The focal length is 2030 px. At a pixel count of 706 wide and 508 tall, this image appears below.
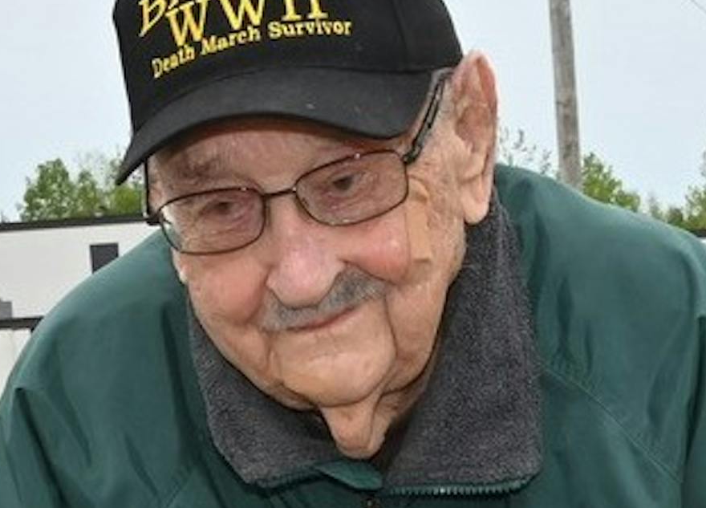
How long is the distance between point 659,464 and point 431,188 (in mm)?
393

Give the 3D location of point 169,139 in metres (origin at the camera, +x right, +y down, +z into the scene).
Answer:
(-0.18, -0.12, 2.04)

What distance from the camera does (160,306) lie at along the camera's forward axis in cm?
237

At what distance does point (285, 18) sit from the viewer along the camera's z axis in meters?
2.04

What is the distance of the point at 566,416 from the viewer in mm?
2266

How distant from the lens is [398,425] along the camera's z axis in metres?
2.30

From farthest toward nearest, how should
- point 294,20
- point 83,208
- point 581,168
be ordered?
point 83,208 > point 581,168 > point 294,20

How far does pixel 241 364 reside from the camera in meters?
2.18

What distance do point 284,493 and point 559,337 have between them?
36 centimetres

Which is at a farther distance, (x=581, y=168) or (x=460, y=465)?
(x=581, y=168)

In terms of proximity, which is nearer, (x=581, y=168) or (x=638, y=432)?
(x=638, y=432)

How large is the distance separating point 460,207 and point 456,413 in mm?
227

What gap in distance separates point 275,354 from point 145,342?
27 cm

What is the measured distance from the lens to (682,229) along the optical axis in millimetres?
2446

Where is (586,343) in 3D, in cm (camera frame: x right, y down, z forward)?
(26, 10, 228)

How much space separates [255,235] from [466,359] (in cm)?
30

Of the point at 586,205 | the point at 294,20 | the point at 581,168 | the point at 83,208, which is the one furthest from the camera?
the point at 83,208

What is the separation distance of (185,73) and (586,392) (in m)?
0.58

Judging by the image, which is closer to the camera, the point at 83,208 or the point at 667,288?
the point at 667,288

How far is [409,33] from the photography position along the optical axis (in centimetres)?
212

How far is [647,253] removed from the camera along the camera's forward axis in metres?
2.32

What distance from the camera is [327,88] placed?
80.3 inches

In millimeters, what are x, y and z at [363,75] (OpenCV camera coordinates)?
(10, -183, 2076)
